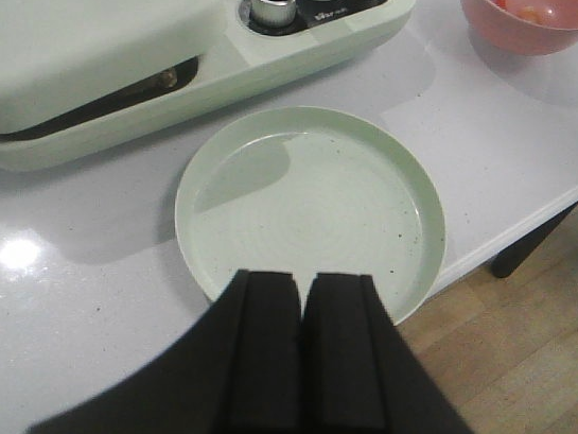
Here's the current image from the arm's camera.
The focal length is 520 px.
closer to viewer the point at [139, 55] vs the point at [351, 348]: The point at [351, 348]
camera depth of the point at [182, 378]: 7.7 centimeters
nearer the camera, the point at [217, 104] or the point at [466, 111]: The point at [217, 104]
d(the point at [215, 221], the point at [182, 378]): 28.5 centimeters
